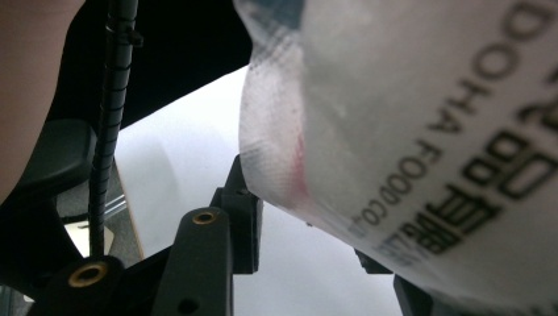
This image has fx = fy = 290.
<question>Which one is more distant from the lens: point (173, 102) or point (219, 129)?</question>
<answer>The more distant is point (173, 102).</answer>
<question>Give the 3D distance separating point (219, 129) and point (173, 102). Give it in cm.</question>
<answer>They're about 11.4 centimeters apart.</answer>
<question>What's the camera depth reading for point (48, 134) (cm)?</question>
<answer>Point (48, 134) sits about 25.3 centimeters away.</answer>
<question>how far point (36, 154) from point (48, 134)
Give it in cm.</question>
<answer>It's about 2.7 centimeters.</answer>
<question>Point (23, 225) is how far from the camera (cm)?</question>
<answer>25.6 centimeters or so.</answer>
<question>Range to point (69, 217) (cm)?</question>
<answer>Approximately 123.9 centimeters.</answer>
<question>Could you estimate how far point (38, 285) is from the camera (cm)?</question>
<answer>29.9 centimeters.</answer>
